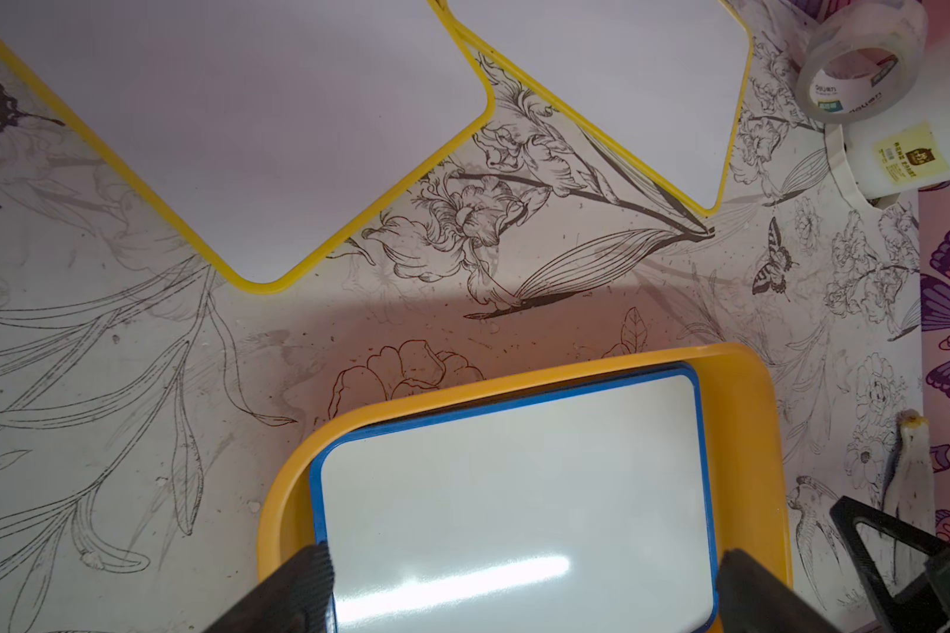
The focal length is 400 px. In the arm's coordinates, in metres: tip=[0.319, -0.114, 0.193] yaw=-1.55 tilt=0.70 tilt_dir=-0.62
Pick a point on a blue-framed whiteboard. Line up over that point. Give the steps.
Blue-framed whiteboard: at (515, 523)
Where the gripper would land: (405, 457)
Gap right in the picture ≈ 0.073 m
Gap up in the picture ≈ -0.048 m
Picture right, in the arm's axes = (cos(yaw), sin(yaw)) = (cos(-1.55), sin(-1.55)) = (0.021, -1.000)
Picture up, in the arm's axes = (-sin(yaw), cos(yaw)) = (1.000, 0.021)
Move = gap right * picture right + gap up * picture up = 0.073 * (0.021, -1.000) + (-0.048) * (1.000, 0.021) = (-0.046, -0.074) m
Target = tip + move = (0.319, -0.114) + (-0.046, -0.074) = (0.273, -0.188) m
Length of the move = sqrt((-0.046)^2 + (-0.074)^2) = 0.087 m
Lined up already (within 0.02 m)? 0.087 >= 0.02, so no
